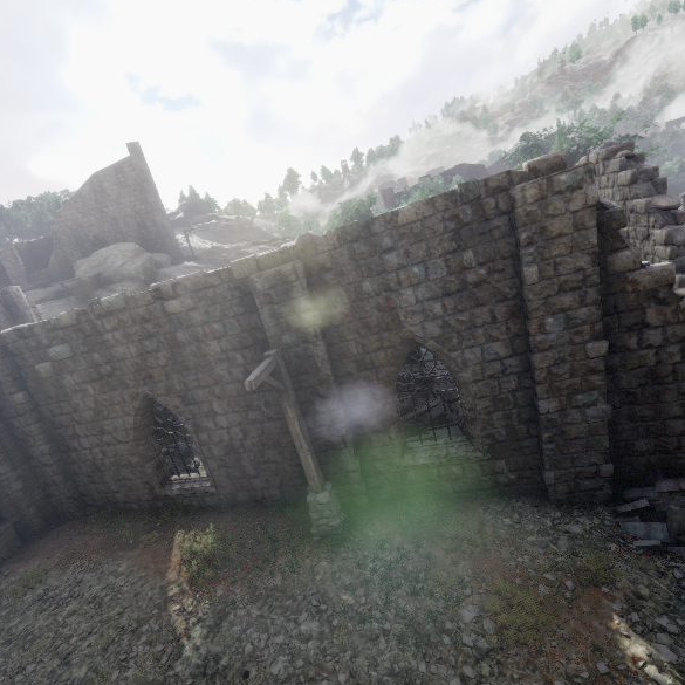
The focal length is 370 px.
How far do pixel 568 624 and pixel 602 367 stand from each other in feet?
15.3

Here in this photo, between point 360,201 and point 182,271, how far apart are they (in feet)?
63.4

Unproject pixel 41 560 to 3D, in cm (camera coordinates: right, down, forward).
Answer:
(-860, 622, 1026)

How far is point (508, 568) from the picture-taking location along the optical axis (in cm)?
733

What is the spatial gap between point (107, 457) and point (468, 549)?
34.7 feet

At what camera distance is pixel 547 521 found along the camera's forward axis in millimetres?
8305

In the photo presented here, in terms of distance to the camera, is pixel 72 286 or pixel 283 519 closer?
pixel 283 519

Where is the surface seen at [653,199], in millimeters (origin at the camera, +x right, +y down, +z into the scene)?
(9029, -4136, 11297)

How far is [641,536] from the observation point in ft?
24.7

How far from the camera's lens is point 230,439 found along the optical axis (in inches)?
403

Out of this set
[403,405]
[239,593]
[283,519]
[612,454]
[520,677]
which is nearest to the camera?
[520,677]

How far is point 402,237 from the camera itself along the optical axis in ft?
25.7

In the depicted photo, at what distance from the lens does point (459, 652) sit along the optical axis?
19.9 feet

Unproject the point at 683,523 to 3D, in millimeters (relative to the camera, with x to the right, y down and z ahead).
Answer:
(6544, 3501, 7326)

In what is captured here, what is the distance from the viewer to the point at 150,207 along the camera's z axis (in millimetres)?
40780

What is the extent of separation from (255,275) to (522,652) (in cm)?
836

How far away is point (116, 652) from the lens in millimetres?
7126

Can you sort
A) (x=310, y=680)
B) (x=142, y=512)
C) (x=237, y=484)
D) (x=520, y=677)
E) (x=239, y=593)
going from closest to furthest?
(x=520, y=677)
(x=310, y=680)
(x=239, y=593)
(x=237, y=484)
(x=142, y=512)

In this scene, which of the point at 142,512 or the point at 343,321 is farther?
the point at 142,512

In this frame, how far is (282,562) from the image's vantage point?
8541 mm

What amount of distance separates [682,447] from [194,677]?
1067cm

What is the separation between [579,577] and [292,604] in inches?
216

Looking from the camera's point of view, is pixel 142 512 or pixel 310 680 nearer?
pixel 310 680
